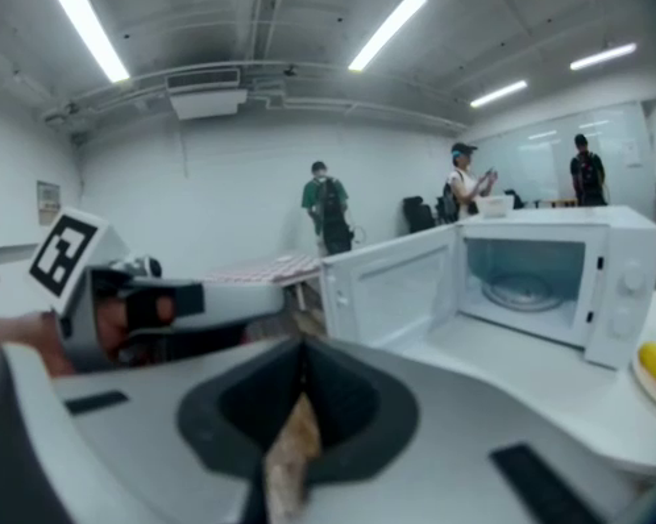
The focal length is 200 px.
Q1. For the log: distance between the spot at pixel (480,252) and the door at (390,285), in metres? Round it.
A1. 0.4 metres

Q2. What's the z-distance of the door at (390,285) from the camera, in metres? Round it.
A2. 0.4 metres

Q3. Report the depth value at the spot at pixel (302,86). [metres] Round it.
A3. 2.6 metres

